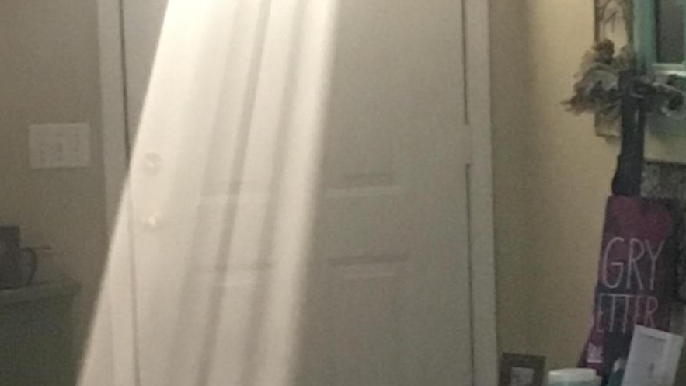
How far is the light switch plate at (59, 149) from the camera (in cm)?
552.7
